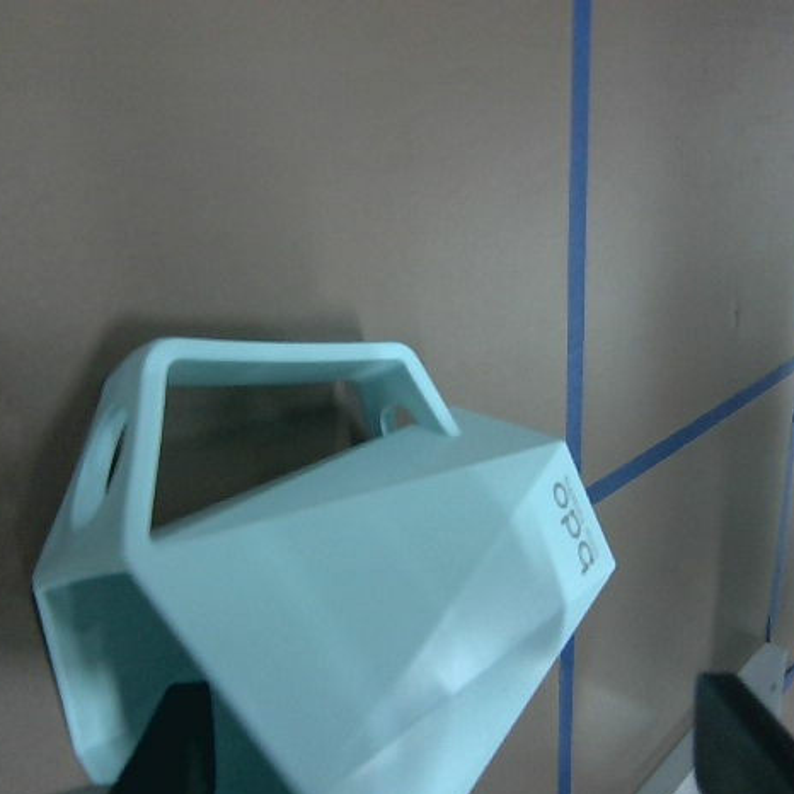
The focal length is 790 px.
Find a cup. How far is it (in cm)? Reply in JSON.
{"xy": [350, 597], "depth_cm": 13.1}
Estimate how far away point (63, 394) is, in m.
0.149
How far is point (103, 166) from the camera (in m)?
0.146
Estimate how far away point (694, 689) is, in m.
0.432
